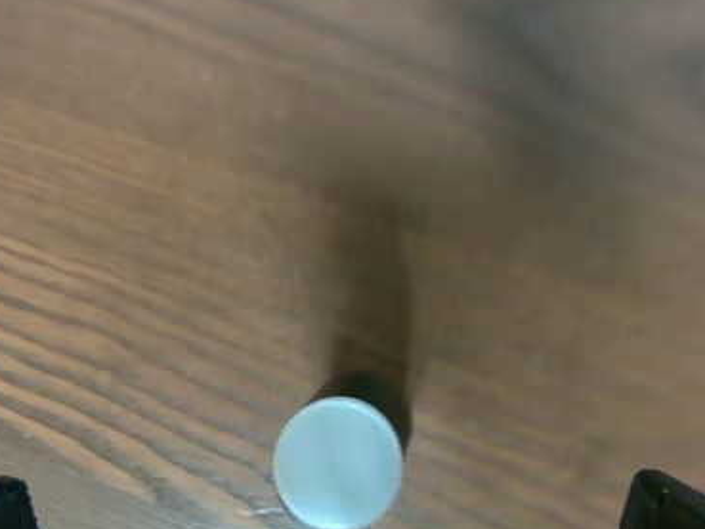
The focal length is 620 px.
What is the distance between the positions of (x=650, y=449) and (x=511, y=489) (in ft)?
0.186

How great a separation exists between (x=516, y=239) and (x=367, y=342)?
0.077m

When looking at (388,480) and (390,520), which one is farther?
(390,520)

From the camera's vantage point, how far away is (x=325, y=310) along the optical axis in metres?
0.262

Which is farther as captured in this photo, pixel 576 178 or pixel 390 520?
pixel 576 178

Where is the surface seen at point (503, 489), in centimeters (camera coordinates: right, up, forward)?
(5.9, -8.8, 24.3)

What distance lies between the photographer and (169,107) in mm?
286

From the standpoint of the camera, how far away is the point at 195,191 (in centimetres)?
27.6

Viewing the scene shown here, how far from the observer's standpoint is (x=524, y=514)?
241 millimetres

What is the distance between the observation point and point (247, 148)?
0.281 meters

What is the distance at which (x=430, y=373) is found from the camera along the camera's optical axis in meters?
0.254

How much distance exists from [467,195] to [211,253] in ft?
0.373

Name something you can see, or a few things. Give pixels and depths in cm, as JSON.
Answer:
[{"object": "round white cap", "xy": [339, 463], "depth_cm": 13.8}]

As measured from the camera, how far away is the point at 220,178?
0.277 meters

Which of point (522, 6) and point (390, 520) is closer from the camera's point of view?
point (390, 520)

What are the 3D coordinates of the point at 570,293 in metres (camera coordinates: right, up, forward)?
(0.089, -0.012, 0.262)

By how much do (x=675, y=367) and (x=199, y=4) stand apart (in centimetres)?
26.7

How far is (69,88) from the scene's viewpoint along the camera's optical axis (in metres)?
0.290
